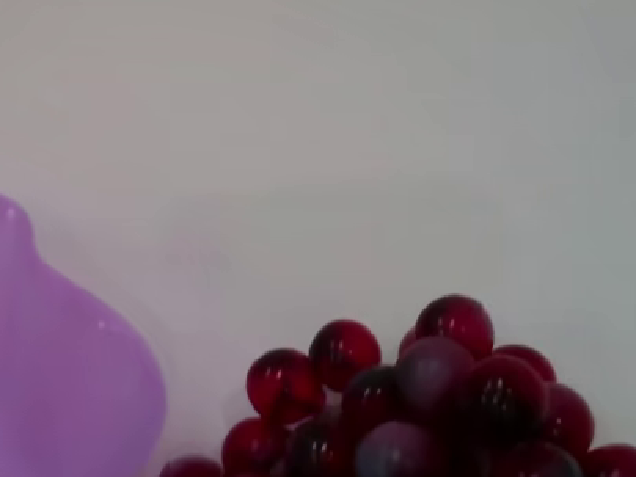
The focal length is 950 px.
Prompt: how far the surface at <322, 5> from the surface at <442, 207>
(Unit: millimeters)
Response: About 120 mm.

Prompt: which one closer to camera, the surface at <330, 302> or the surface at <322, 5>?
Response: The closer one is the surface at <330, 302>.

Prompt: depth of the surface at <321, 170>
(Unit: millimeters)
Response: It's roughly 317 mm from the lens.

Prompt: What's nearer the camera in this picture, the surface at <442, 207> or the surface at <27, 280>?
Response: That would be the surface at <27, 280>.

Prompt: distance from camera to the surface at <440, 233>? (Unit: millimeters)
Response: The depth is 291 mm.

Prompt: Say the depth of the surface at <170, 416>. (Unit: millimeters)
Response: Roughly 262 mm.

